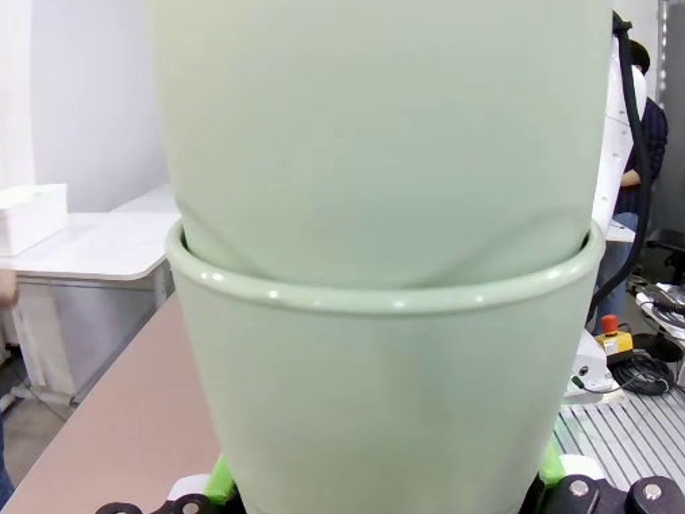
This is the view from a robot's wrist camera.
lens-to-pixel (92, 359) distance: 212 centimeters
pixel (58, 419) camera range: 181 centimeters
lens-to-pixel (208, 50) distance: 6 centimeters
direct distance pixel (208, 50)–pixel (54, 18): 223 centimeters
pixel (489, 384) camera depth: 7 centimeters
